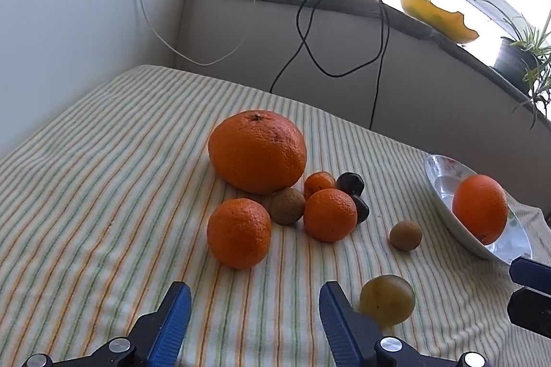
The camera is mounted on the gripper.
Please report the distance between the lens and the white flowered plate. Answer in a sentence.
The white flowered plate is at a depth of 0.312 meters.
How wide do my fingers need to spread to hold the large orange located at (257, 149)? Answer in a sentence.
For the large orange located at (257, 149), the width is 0.068 meters.
I'm curious how wide the small orange located at (329, 210) is. Answer in a sentence.
The real width of the small orange located at (329, 210) is roughly 0.037 meters.
